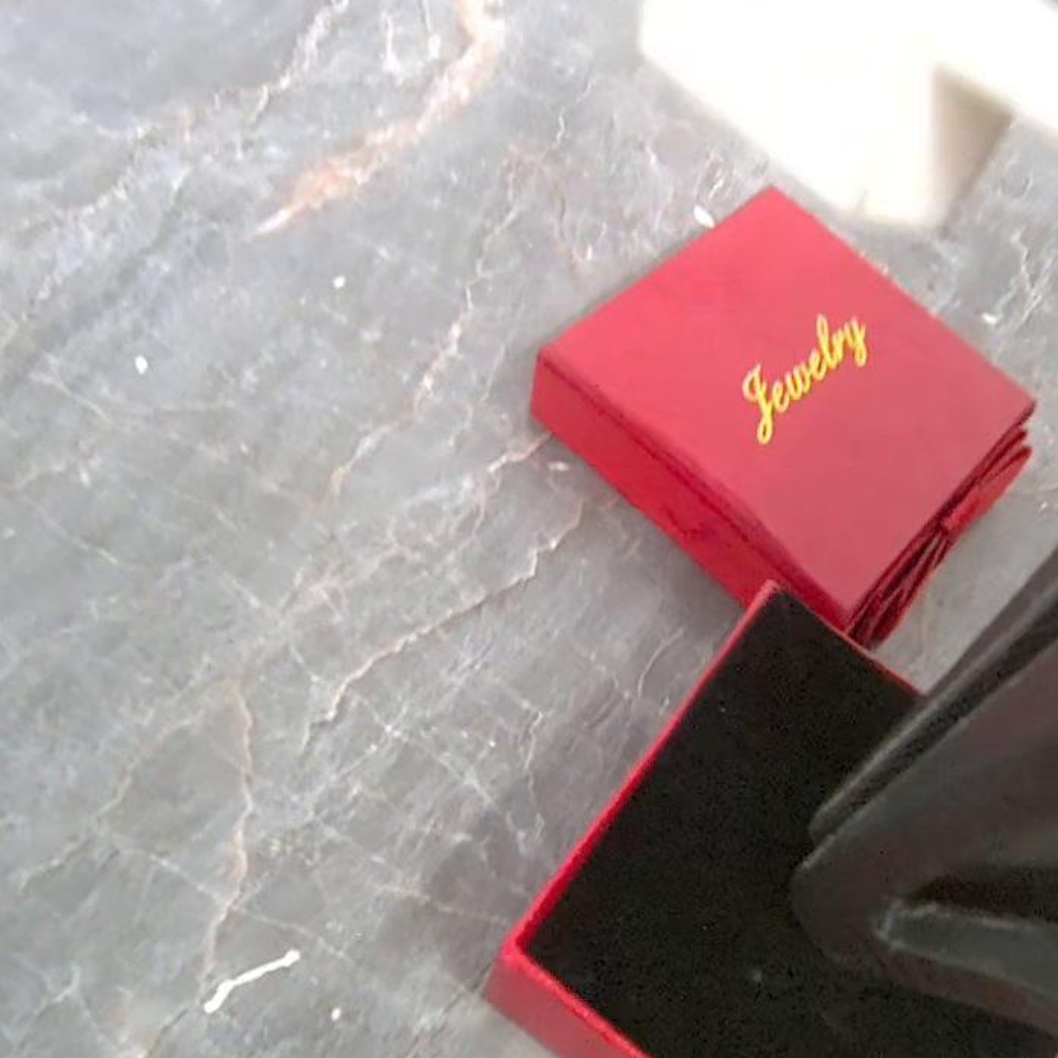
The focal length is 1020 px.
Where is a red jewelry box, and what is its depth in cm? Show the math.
Location: (779, 406)
Endpoints: (630, 287), (947, 548)
Size in pixels = √((947 - 630)² + (548 - 287)²) = 411 px
Real size ≈ 8.9 cm
Distance = focal length · real size / size in pixels = 1020 · 8.9 / 411 = 22.1 cm
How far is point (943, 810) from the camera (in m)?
0.118
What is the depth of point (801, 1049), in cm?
15.8
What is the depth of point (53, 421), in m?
0.203
